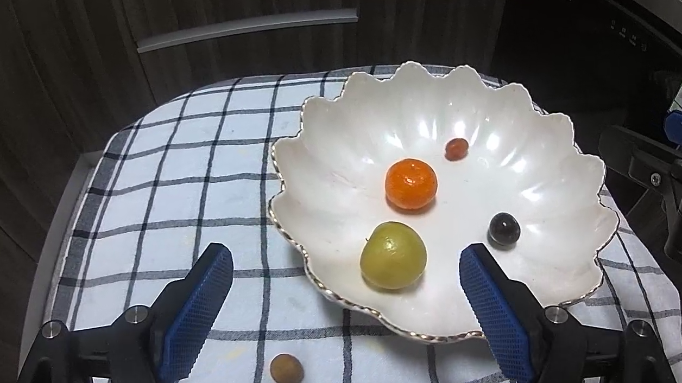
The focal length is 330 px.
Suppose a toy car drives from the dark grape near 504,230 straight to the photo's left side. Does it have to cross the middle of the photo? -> yes
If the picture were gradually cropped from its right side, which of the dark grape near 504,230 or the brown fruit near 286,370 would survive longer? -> the brown fruit
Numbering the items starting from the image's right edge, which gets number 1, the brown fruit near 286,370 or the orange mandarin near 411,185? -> the orange mandarin
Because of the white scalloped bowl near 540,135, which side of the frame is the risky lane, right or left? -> right
